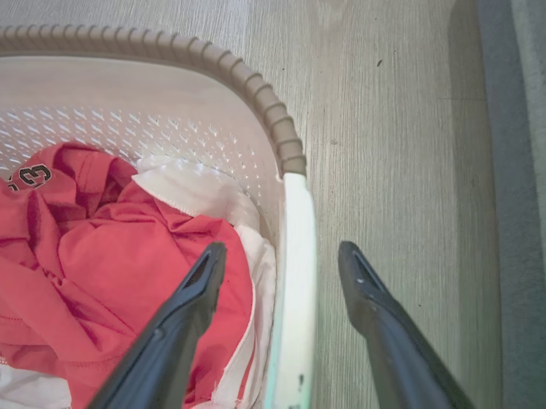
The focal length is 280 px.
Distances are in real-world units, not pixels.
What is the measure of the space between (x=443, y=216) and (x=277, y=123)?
18.9 centimetres

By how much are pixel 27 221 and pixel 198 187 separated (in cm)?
11.8

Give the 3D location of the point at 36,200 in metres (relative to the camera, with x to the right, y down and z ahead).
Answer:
(-0.165, -0.003, 0.194)

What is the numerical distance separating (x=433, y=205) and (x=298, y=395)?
20.8cm

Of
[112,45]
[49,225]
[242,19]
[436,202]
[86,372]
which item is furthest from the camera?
[242,19]

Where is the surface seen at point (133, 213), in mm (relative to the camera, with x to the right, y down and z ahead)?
(-99, 7, 201)

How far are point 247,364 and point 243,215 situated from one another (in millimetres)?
90

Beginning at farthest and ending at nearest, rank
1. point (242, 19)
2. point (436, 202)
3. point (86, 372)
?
1. point (242, 19)
2. point (436, 202)
3. point (86, 372)

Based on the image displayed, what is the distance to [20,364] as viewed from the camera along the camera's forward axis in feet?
0.573

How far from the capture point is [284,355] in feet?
0.231

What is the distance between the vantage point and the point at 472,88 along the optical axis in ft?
0.779

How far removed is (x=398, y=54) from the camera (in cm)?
25.5

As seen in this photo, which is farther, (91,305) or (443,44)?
(443,44)

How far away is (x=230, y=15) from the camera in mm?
292

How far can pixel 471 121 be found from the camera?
0.765 ft

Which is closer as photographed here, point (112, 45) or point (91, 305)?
point (112, 45)

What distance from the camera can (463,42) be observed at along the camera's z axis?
0.246m

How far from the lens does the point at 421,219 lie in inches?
8.88

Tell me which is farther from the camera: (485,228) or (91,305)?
(485,228)

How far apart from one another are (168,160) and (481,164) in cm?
24.7

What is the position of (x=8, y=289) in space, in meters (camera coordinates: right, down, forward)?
(-0.150, 0.049, 0.157)

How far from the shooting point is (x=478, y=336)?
20.2 cm

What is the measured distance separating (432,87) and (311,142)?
0.387 ft
